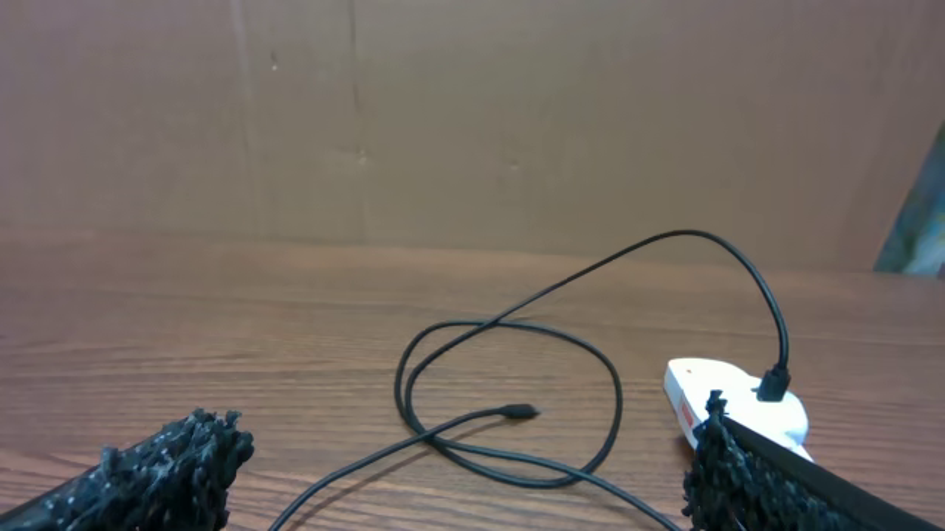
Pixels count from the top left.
If the small black connector at (775, 378) were slid sideways to the farther side edge of the photo, which edge would it reach, left or right? -> left
Annotating this image, I draw a line starting at the small black connector at (775, 378) and ending at the gripper. Does it head right or left? -> left
If I add a logo on one half, which half keeps it off the white adapter at (775, 419), left or right? -> left
Of the two upright gridlines in a rule-of-thirds overlay, which one, right or left, is more distant from the white adapter at (775, 419)? -> left
